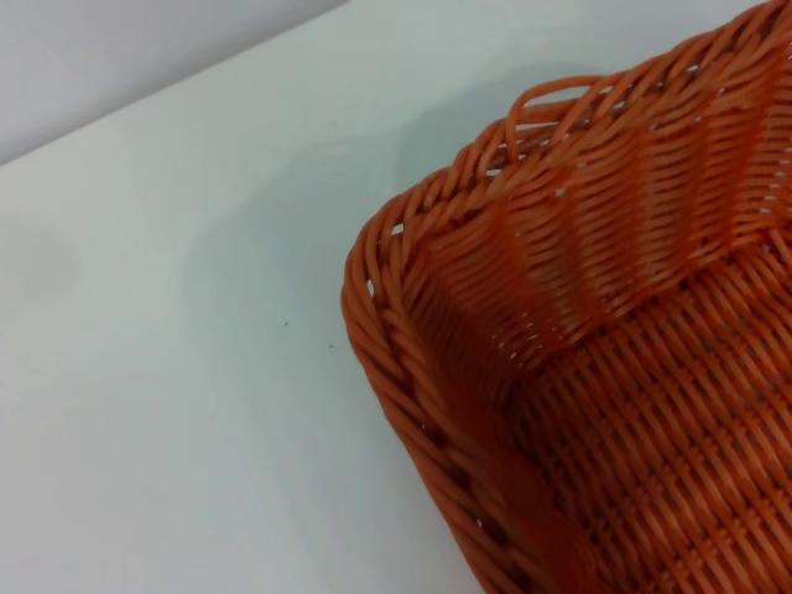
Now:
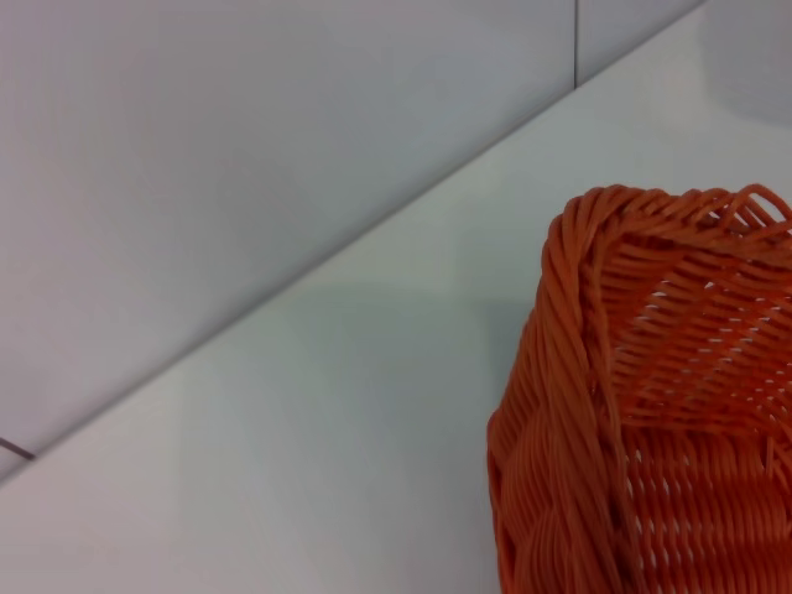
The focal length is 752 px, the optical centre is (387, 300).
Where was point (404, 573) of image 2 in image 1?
[319, 421]
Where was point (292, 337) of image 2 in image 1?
[218, 123]
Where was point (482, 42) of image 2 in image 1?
out of view
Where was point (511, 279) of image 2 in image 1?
[509, 83]
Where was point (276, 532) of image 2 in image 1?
[163, 355]
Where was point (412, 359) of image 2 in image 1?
[368, 167]
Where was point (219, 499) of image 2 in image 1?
[96, 307]
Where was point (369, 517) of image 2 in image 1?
[285, 350]
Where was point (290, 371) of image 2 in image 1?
[209, 164]
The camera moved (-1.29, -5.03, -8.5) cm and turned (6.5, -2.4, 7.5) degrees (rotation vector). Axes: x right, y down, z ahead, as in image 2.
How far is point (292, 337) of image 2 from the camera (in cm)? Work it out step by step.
Match in image 1: (218, 123)
Lens distortion: small
With the camera's turn undone = (218, 123) rotated by (-6.5, 2.4, -7.5) degrees = (238, 233)
Disparity in y = 233 - 337 = -104 px
Pixels from centre = 233 - 300 = -67 px
Depth = (focal length * move down - pixels from centre * move ahead) / disparity = (752 * (-5.03) - (-67) * (-8.5)) / (-104) = (-3782.56 - 569.5) / (-104) = -4352.06 / (-104) = 41.8 cm
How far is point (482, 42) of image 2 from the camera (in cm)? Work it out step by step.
Match in image 1: out of view, so can't triangulate
Depth by eye ≈ 40.4 cm
